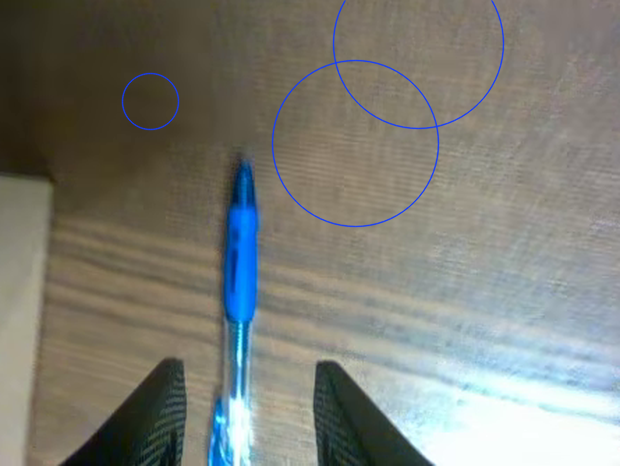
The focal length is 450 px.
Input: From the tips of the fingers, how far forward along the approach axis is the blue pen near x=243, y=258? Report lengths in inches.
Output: 2.7
